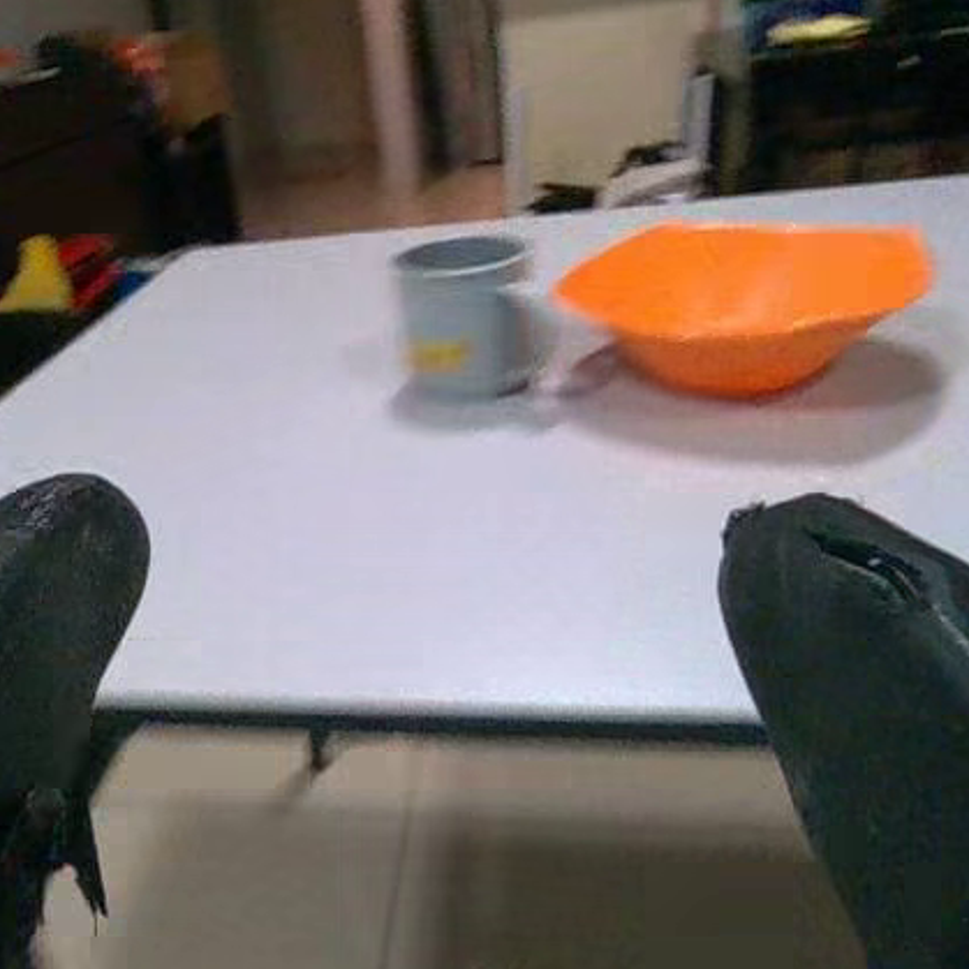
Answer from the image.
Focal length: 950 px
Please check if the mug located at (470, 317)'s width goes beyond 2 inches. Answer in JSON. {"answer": true}
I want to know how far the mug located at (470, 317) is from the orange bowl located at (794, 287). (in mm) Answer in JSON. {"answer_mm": 203}
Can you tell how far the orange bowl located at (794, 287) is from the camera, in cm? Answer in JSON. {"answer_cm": 54.9}
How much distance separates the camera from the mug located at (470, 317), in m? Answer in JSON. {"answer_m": 0.496}
